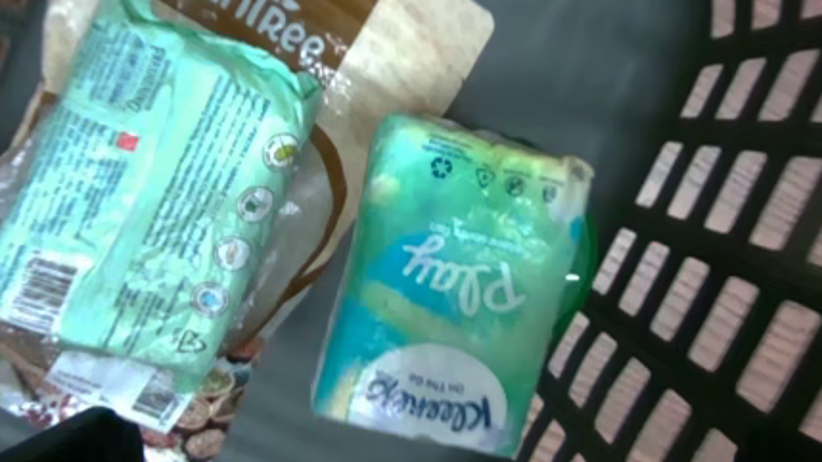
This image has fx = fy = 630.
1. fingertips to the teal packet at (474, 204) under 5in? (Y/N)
Y.
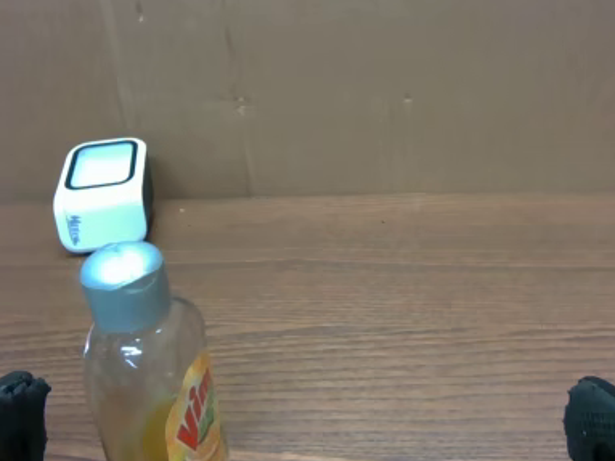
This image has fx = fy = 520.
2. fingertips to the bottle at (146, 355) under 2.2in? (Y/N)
N.
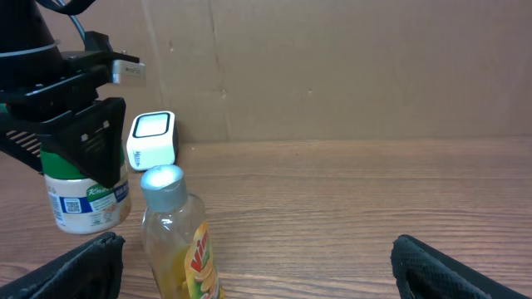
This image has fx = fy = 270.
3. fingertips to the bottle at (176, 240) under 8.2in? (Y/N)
Y.
